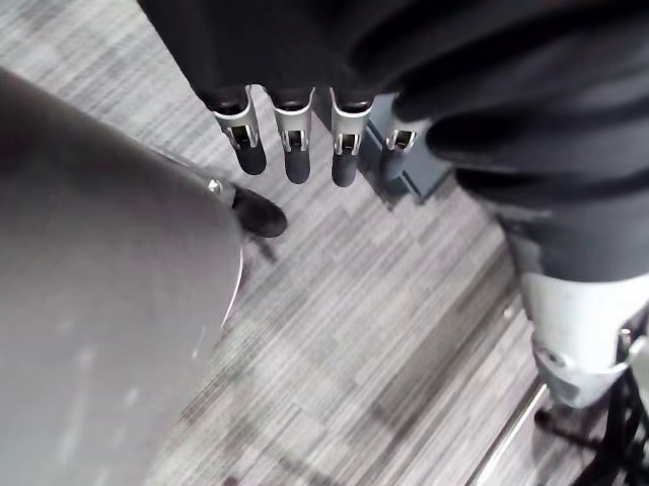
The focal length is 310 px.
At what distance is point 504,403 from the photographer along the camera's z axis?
0.896 m

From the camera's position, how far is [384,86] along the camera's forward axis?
0.070 metres

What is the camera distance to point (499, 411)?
89.2cm

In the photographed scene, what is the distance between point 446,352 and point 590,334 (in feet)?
2.508

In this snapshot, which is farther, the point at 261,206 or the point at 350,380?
the point at 350,380

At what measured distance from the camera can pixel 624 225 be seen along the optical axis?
65 mm

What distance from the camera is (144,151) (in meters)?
0.178

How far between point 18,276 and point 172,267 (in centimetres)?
6.3

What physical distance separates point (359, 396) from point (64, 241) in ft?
2.335

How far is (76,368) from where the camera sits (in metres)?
0.115

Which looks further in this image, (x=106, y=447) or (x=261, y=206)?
(x=261, y=206)

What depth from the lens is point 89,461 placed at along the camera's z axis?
129 millimetres

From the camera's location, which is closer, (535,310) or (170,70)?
(535,310)

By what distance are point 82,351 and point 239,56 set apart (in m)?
0.119

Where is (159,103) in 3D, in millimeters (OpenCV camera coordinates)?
(-288, -245, 510)

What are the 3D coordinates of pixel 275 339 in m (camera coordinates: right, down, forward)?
(-0.120, 0.180, 0.631)

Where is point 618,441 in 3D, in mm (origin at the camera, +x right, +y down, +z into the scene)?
(857, 574, 919)

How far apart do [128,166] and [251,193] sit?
0.431 meters

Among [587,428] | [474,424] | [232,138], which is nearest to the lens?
[232,138]

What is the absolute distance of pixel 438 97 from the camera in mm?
64

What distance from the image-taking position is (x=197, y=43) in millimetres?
70

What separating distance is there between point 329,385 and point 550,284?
2.183ft

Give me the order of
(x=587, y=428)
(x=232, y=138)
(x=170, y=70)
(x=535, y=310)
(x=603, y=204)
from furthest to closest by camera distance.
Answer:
(x=587, y=428) → (x=170, y=70) → (x=232, y=138) → (x=535, y=310) → (x=603, y=204)
